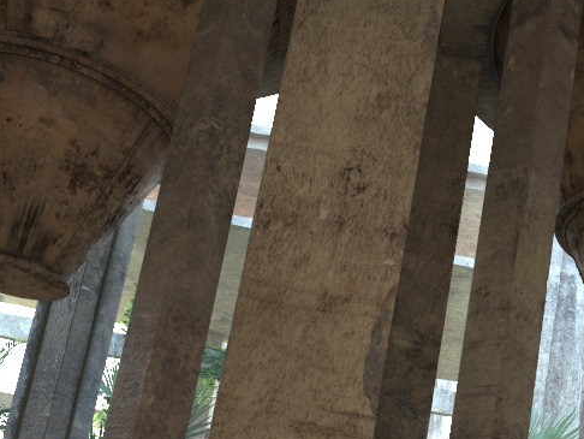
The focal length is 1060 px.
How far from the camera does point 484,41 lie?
862 cm

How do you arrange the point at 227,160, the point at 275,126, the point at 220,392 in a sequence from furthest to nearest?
the point at 227,160 → the point at 275,126 → the point at 220,392

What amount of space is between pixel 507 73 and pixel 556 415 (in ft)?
132

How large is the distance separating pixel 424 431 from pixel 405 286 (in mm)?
1134

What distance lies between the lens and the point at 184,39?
756 cm

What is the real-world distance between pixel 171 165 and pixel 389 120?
2.02m

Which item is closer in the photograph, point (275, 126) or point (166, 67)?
point (275, 126)

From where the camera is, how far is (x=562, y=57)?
652cm

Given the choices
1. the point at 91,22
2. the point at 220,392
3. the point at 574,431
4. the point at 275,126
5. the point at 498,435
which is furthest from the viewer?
the point at 574,431

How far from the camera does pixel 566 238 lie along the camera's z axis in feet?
26.0

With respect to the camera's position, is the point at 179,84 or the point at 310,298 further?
the point at 179,84

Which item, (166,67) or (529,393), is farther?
(166,67)

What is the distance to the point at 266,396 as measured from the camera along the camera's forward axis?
4.08m

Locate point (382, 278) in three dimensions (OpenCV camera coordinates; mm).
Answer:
(365, 234, 4287)

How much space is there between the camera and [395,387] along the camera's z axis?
25.4ft

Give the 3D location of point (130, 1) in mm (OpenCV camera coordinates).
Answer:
(-1022, -1359, 7301)

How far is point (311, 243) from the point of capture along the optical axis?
4350mm

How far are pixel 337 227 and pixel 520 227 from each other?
1909 millimetres

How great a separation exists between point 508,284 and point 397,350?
2152 mm

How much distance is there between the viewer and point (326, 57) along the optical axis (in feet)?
15.4

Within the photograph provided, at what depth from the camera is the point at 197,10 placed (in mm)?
7560

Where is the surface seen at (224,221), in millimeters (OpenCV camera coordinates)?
(-381, 22, 6144)

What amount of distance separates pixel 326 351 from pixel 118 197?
12.4 feet
